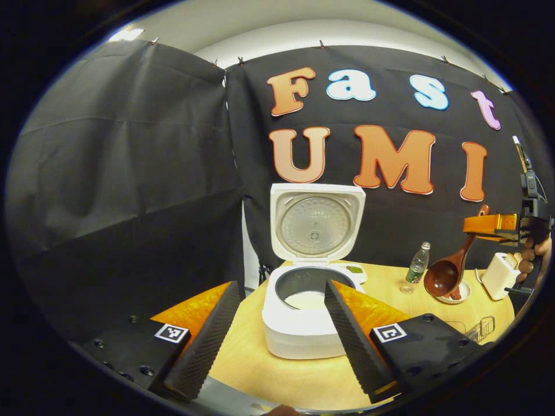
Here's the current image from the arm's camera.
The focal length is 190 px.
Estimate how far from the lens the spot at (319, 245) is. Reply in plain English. The z-distance from the camera to the spot at (319, 245) is 52.6 cm.
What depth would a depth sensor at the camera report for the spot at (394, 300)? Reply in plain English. The spot at (394, 300) appears at a camera distance of 47.5 cm.
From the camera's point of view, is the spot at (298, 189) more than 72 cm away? No.
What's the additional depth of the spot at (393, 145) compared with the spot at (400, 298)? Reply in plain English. Compared with the spot at (400, 298), the spot at (393, 145) is farther from the lens by 15.8 cm.
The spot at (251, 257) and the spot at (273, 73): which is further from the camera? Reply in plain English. Comparing the spot at (251, 257) with the spot at (273, 73), the object at greater depth is the spot at (251, 257).
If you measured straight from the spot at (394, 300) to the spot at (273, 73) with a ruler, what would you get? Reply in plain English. Measured in 3D, the distance from the spot at (394, 300) to the spot at (273, 73) is 142.5 cm.
